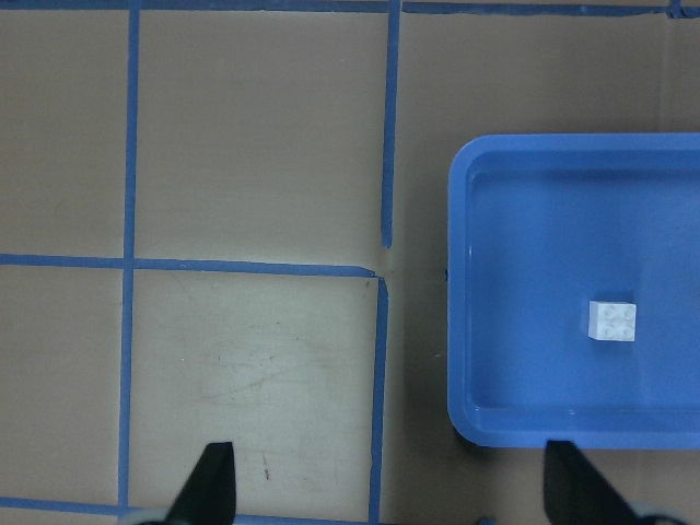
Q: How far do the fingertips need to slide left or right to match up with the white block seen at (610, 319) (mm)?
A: 210 millimetres right, more or less.
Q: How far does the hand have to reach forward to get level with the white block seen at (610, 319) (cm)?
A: Approximately 27.4 centimetres.
